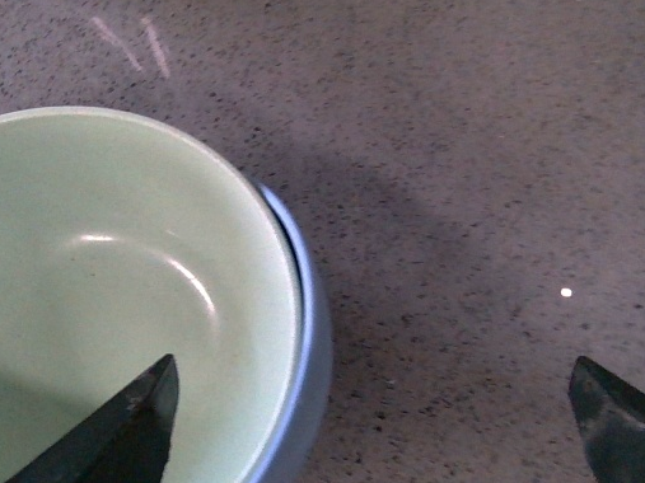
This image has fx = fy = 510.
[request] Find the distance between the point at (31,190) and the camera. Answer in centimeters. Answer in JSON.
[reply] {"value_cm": 16.7}
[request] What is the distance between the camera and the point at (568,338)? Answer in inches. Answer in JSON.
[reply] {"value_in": 8.3}
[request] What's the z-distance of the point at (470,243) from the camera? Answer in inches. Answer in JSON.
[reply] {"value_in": 8.8}
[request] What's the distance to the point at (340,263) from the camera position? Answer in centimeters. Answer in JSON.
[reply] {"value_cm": 22.1}
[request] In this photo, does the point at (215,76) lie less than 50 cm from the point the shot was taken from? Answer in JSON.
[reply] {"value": true}
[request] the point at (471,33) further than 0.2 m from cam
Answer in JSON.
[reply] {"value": true}
